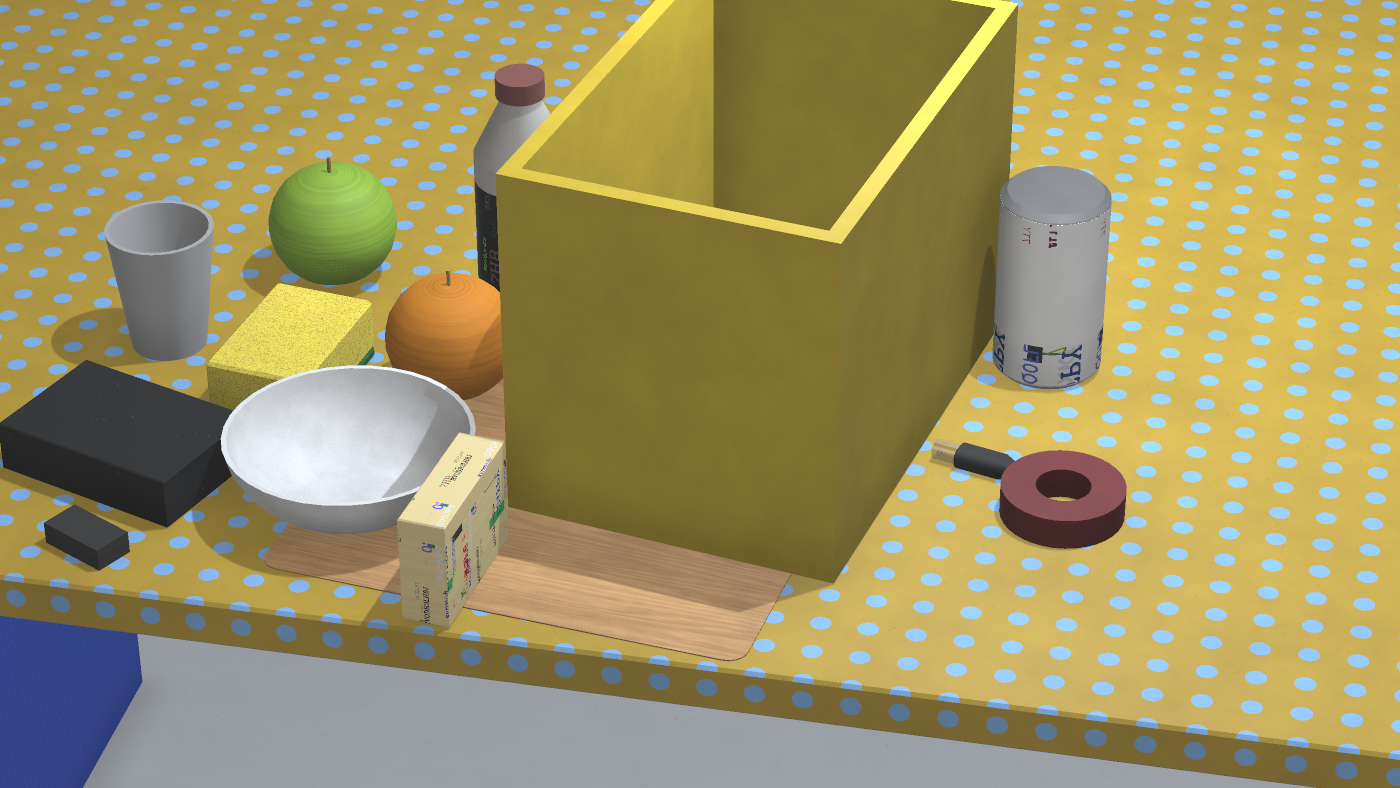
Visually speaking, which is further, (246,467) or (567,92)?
(567,92)

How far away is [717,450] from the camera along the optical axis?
201.8 cm

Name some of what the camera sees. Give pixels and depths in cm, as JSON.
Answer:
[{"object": "box", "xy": [119, 442], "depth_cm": 210.0}, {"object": "block", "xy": [86, 537], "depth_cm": 205.2}]

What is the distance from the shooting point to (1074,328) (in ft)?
7.147

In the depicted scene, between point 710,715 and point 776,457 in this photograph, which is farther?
point 710,715

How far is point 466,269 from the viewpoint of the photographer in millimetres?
2324

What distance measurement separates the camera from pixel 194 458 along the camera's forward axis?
6.847ft

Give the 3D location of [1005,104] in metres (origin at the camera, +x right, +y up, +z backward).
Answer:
(0.182, 0.172, -2.169)

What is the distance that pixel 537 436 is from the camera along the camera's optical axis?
206.3 centimetres

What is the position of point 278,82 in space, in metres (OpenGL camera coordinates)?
(-0.293, 0.217, -2.536)

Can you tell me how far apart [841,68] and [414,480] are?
14.34 inches

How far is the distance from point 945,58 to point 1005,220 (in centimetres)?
10.5

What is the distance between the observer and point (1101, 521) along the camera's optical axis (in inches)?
81.13

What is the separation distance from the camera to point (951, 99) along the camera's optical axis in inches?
80.97

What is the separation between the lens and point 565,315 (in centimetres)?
201.1

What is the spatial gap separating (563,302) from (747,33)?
29.1 centimetres

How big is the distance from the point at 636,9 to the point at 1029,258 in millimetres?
567

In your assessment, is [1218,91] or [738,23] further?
[1218,91]
